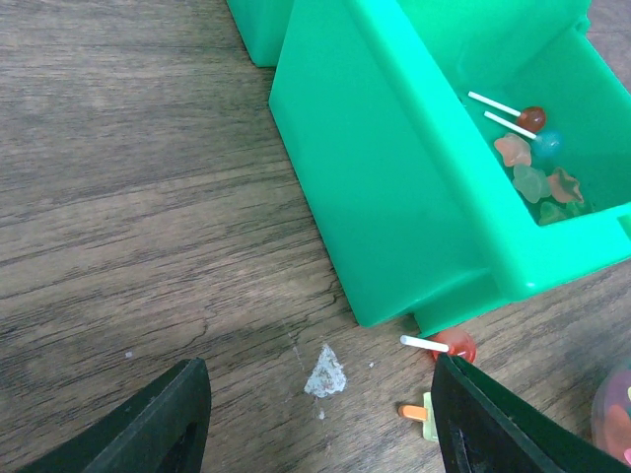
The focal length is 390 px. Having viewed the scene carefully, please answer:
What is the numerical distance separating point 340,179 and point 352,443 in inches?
3.20

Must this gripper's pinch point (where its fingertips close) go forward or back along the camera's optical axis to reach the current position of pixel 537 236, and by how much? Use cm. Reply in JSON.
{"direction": "back", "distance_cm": 3.0}

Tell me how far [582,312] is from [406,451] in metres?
0.108

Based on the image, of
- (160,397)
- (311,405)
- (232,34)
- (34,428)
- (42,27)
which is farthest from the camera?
(232,34)

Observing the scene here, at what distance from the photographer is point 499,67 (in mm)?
202

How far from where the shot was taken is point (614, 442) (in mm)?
133

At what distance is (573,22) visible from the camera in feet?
0.617

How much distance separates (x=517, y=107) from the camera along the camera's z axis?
213mm

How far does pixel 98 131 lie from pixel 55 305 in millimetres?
64

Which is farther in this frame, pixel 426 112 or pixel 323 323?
pixel 323 323

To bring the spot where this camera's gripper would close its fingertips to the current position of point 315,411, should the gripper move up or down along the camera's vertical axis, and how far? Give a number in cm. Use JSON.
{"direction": "down", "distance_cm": 1.8}

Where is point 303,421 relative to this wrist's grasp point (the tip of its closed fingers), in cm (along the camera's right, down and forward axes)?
(-0.6, 2.0, 2.1)

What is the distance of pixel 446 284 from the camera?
0.089m

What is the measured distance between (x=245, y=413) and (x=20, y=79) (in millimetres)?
139

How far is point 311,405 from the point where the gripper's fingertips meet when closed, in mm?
29

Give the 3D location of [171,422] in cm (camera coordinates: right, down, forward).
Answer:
(-2.8, 3.4, 7.2)

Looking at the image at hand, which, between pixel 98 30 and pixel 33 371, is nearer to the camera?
pixel 33 371

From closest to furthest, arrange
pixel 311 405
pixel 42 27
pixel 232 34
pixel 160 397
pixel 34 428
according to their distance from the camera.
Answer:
1. pixel 160 397
2. pixel 34 428
3. pixel 311 405
4. pixel 42 27
5. pixel 232 34

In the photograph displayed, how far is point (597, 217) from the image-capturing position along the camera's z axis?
7.4cm

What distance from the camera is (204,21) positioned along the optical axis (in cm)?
17.7

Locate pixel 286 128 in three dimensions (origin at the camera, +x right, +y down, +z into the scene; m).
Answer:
(-0.013, -0.043, 0.150)

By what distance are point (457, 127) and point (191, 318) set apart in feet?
0.303

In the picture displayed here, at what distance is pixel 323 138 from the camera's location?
12.4cm

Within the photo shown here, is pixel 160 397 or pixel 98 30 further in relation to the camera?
pixel 98 30

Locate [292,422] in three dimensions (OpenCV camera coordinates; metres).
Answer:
(-0.008, 0.055, 0.115)

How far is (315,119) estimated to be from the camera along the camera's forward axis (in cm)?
12.6

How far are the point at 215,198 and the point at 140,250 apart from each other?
0.103ft
